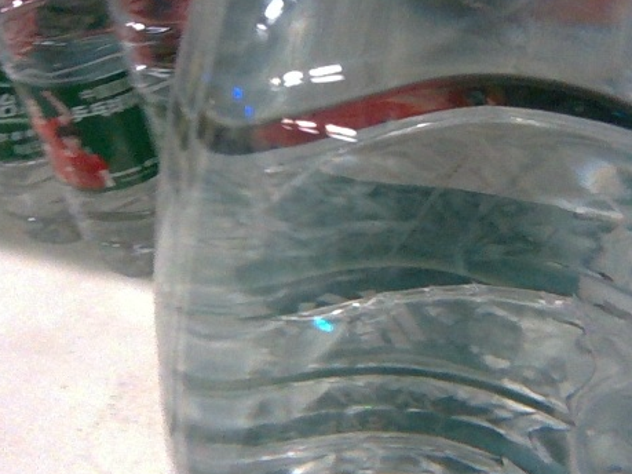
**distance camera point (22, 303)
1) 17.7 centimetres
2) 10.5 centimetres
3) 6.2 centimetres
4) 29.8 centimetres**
4)

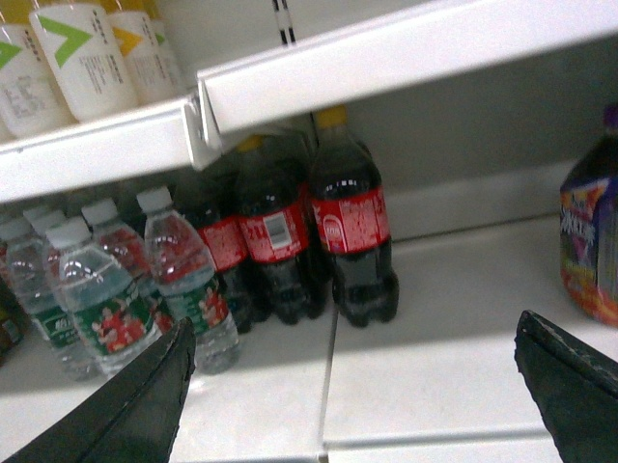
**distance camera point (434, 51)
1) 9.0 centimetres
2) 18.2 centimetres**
2)

